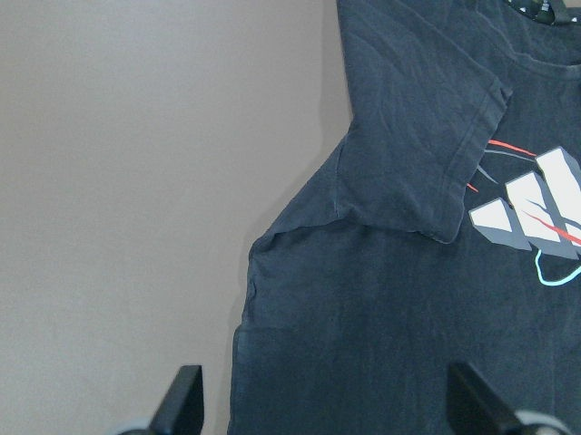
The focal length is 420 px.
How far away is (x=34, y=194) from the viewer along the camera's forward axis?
0.303 m

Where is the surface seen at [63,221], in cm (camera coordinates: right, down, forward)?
(-16.4, 0.1, 30.4)

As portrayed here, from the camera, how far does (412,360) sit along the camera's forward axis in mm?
348

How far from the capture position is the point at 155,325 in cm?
29.7

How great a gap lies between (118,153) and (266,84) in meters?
0.140

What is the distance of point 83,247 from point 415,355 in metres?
0.272

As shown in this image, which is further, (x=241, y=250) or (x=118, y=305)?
(x=241, y=250)

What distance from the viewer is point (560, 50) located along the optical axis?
0.473 meters

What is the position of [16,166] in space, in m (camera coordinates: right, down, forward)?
(-0.198, -0.039, 0.305)

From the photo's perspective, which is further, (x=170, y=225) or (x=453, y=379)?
(x=170, y=225)

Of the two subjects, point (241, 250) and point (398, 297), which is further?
point (398, 297)

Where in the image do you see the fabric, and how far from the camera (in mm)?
[391, 272], 360 mm

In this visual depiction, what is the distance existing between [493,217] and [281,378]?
0.246m

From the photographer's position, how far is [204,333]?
0.995 feet

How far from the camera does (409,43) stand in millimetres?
427

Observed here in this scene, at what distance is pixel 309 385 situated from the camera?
32.5 centimetres

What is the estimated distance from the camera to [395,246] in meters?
0.365

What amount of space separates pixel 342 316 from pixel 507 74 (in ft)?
1.023
